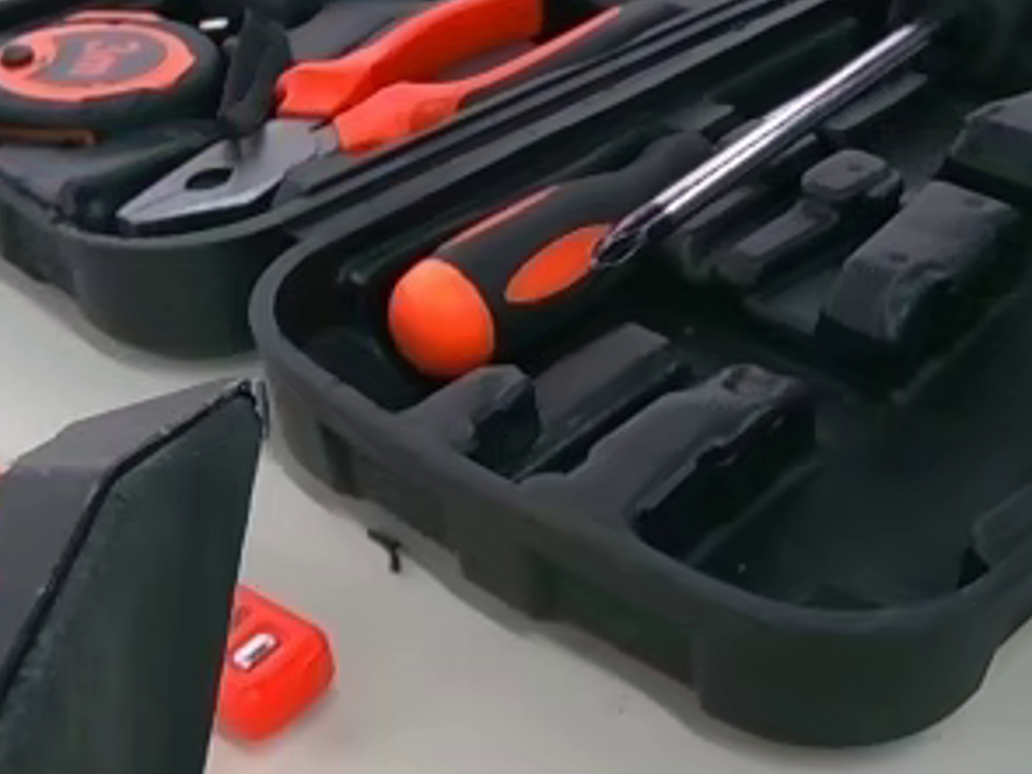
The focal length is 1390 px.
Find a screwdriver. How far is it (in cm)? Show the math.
Pixel: (505, 281)
Endpoints: (523, 200), (587, 300)
Apparent size = sqrt((587 - 523)**2 + (300 - 200)**2) = 119 px
Physical size ~ 2.3 cm
Distance = focal length * physical size / apparent size = 1390 * 2.3 / 119 = 26.9 cm
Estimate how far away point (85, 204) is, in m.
0.28
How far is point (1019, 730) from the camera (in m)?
0.20
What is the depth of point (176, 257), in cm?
25.9
